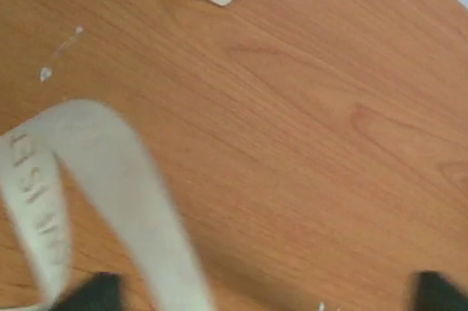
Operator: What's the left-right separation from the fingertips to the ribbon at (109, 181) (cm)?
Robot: 8.0 left
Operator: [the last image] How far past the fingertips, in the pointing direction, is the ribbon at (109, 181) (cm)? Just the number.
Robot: 15.2
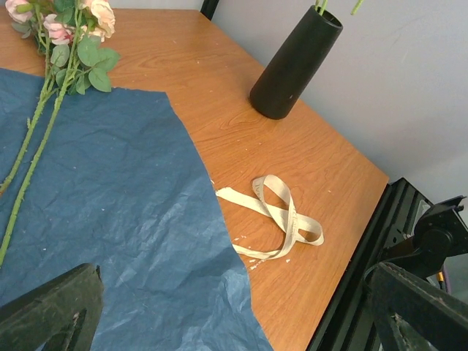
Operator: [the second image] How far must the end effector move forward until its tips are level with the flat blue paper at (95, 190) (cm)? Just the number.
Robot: 22.8
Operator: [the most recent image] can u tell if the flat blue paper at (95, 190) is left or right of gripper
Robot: left
